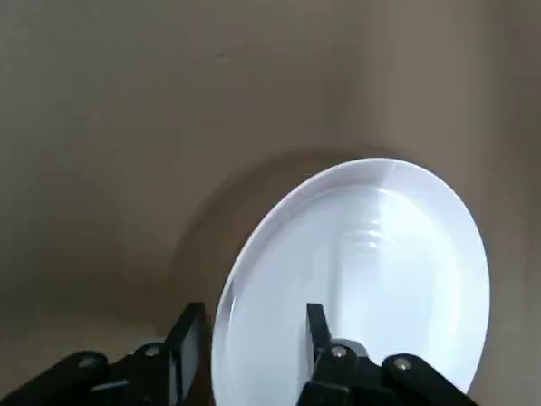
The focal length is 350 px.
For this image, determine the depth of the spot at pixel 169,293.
About 16.7 centimeters.

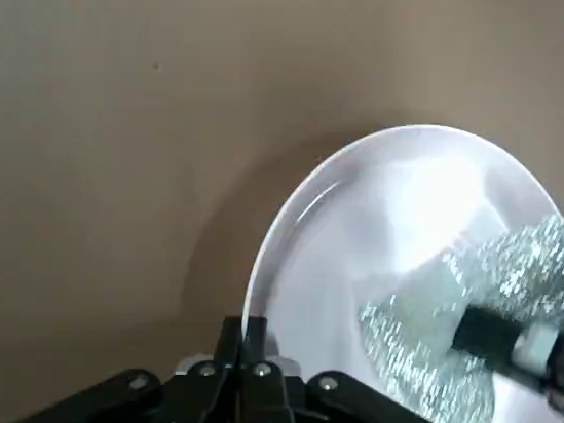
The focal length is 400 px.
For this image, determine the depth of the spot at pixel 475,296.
About 18.9 centimeters.

